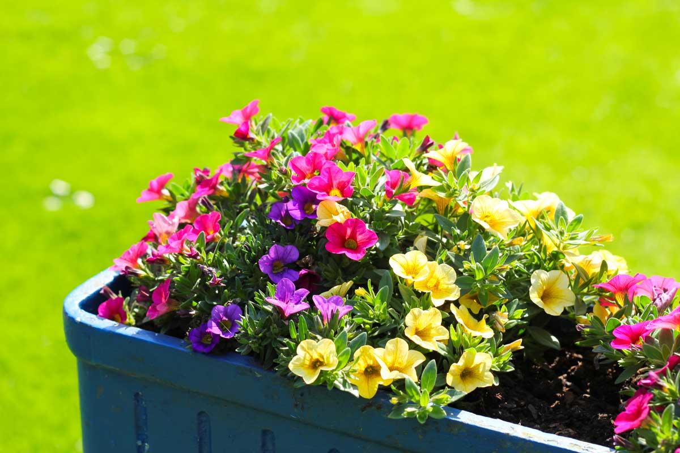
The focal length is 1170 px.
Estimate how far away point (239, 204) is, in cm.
80.2
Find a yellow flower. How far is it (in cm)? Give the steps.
Location: (367, 371)
Opposite edges: (365, 346), (369, 397)
Size in the image = sqrt((369 - 365)^2 + (397 - 346)^2) = 51 px
Real size ≈ 2.9 cm
Depth = focal length * real size / size in the image = 1170 * 2.9 / 51 = 66.5 cm
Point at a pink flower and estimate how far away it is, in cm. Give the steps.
Location: (350, 238)
Opposite edges: (326, 238), (377, 239)
Size in the image = sqrt((377 - 326)^2 + (239 - 238)^2) = 51 px
Real size ≈ 3.0 cm
Depth = focal length * real size / size in the image = 1170 * 3.0 / 51 = 68.8 cm
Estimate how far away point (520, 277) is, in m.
0.732
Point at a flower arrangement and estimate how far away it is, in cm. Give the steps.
Location: (368, 263)
Opposite edges: (115, 259), (670, 296)
Size in the image = sqrt((670 - 115)^2 + (296 - 259)^2) = 556 px
Real size ≈ 34.1 cm
Depth = focal length * real size / size in the image = 1170 * 34.1 / 556 = 71.8 cm
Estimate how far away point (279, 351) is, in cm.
66.8
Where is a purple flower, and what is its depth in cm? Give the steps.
Location: (288, 298)
Opposite edges: (276, 291), (308, 307)
Size in the image = sqrt((308 - 276)^2 + (307 - 291)^2) = 36 px
Real size ≈ 2.1 cm
Depth = focal length * real size / size in the image = 1170 * 2.1 / 36 = 68.2 cm
